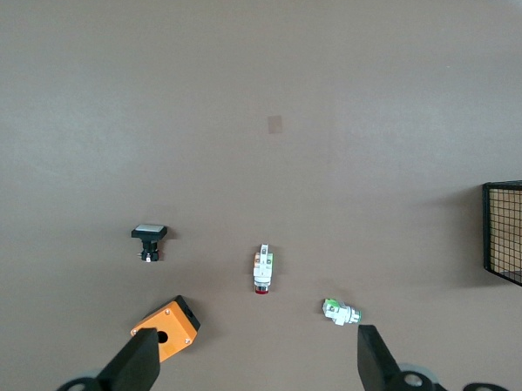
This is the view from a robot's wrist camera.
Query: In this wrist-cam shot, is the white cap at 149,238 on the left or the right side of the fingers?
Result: Left.
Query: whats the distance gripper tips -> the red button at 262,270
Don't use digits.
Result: Sixteen inches.
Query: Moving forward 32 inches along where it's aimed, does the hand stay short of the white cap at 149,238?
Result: No.
